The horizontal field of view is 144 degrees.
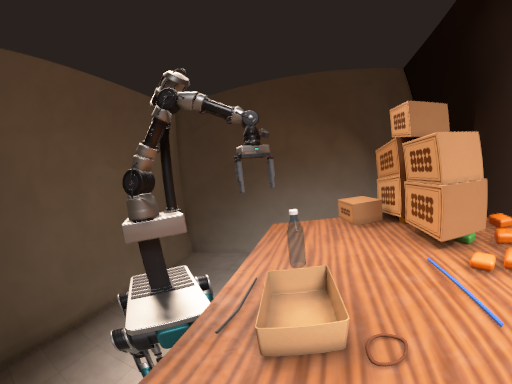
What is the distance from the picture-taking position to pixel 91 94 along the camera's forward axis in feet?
5.223

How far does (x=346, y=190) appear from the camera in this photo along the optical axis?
2.650 metres

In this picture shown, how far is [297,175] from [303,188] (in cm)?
20.0

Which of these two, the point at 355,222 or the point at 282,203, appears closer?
the point at 355,222

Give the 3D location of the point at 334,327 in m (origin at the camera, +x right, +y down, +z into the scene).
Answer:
(0.145, 0.250, 0.300)

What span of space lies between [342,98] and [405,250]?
2.522 m

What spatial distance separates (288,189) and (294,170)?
0.281m

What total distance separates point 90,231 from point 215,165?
2.038 m

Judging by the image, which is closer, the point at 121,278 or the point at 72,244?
the point at 72,244

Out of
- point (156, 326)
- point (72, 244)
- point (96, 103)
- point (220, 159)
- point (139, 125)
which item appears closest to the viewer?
point (156, 326)

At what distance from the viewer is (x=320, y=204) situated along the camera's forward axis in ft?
9.062

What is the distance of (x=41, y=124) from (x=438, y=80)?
165.88 inches

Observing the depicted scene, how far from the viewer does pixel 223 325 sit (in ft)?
1.451

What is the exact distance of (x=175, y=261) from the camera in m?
2.885

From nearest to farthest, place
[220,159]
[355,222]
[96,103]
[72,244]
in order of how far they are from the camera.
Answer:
[355,222] → [72,244] → [96,103] → [220,159]

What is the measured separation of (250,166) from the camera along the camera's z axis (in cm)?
297.5

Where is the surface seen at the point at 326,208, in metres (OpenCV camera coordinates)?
(0.989, 0.231, 2.744)

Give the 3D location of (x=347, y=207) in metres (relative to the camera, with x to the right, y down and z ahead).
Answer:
(0.618, 0.105, 1.284)

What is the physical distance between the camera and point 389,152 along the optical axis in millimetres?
1088

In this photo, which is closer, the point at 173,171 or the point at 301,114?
the point at 301,114

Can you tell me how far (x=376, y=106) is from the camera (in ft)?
7.915

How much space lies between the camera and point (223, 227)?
10.417ft

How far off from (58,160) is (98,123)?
0.678 metres
